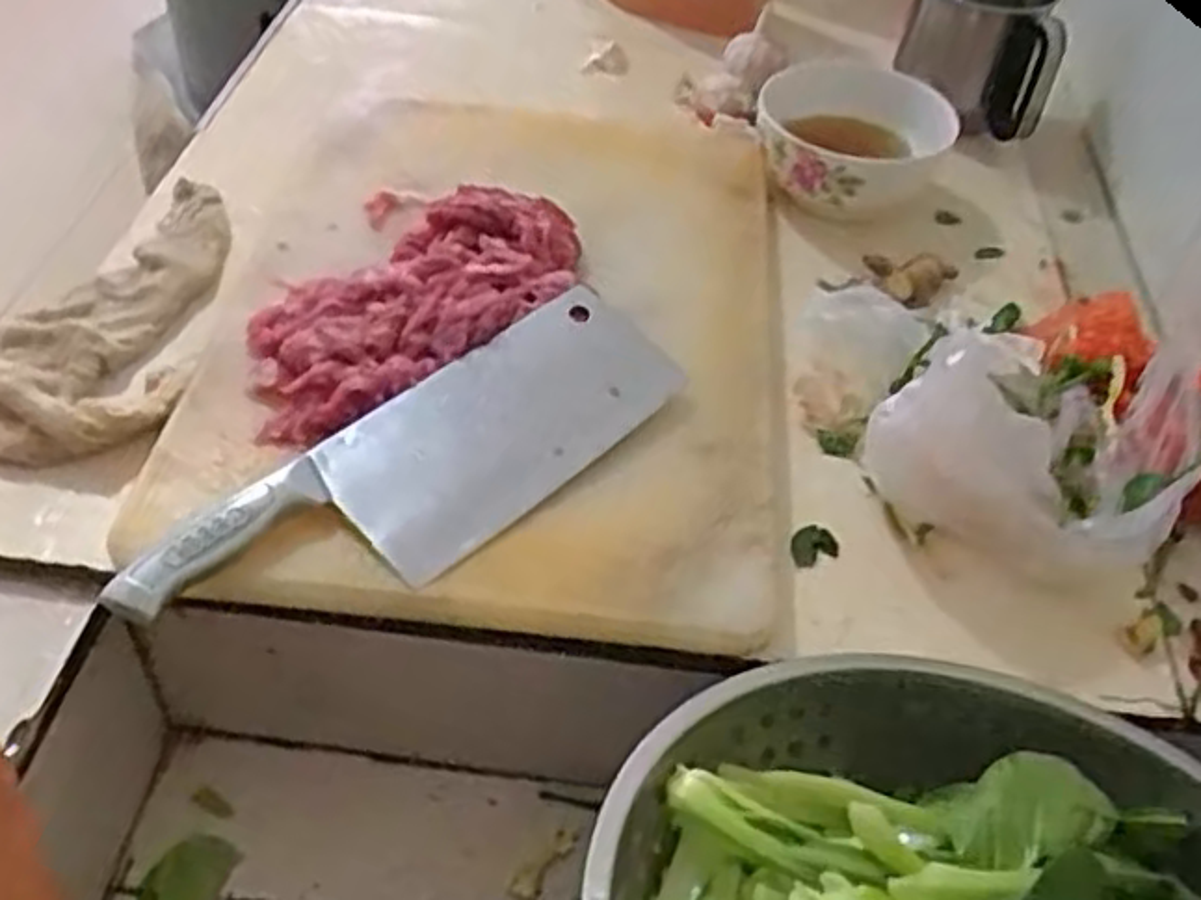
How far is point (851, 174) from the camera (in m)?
0.752
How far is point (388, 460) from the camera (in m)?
0.520
